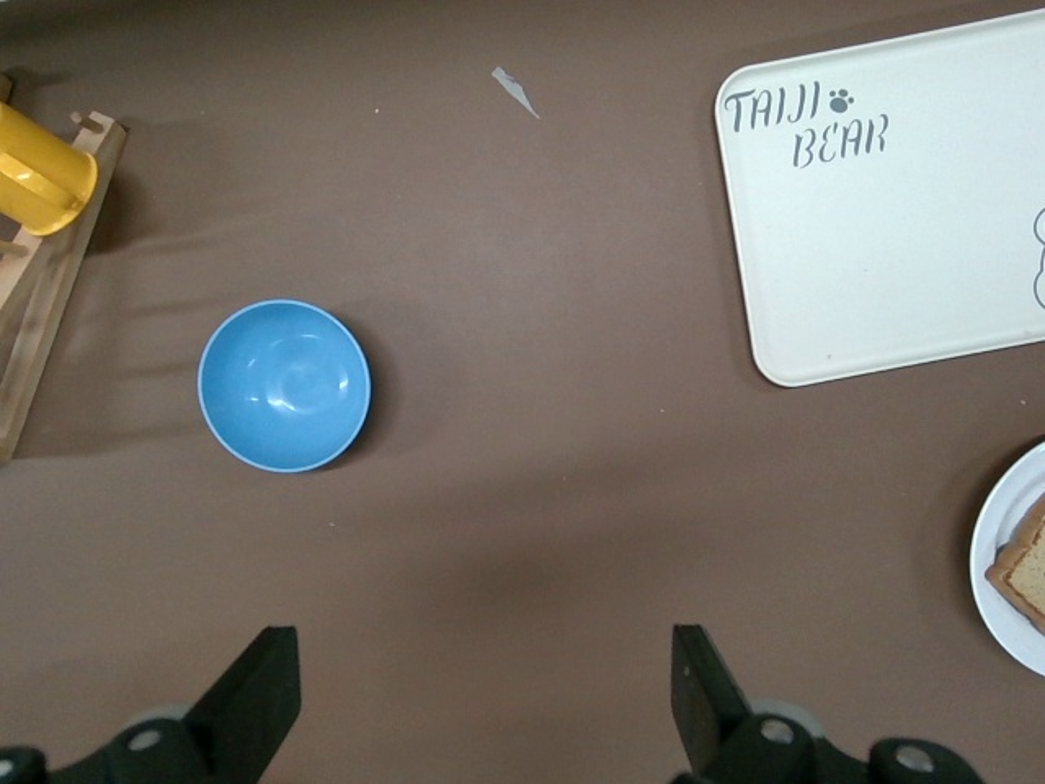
Question: Sorting the image centre and the blue bowl at (284, 376) by x ascending, which comes first, the centre or the object?
Answer: the object

Question: Should the camera pan left to bring the plate at (1021, 485) to the centre of the shot?
Answer: no

Question: If you were aiming the camera, would you swing it left or right to put the tray at (884, 162) dead centre?
Answer: right

